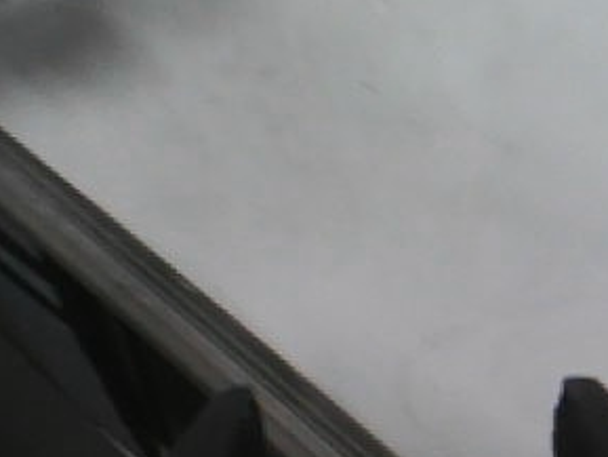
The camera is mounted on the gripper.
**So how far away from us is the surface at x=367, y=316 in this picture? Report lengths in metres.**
Roughly 0.242 metres.

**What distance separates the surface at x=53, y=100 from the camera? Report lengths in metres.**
Roughly 0.302 metres.

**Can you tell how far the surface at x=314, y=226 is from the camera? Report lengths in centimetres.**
Roughly 24.9 centimetres.

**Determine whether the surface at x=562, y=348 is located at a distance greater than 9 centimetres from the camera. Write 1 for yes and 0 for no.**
1

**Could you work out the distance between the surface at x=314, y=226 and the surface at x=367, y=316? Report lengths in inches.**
Roughly 1.0 inches.

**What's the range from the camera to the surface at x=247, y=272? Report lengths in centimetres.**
Roughly 26.2 centimetres.

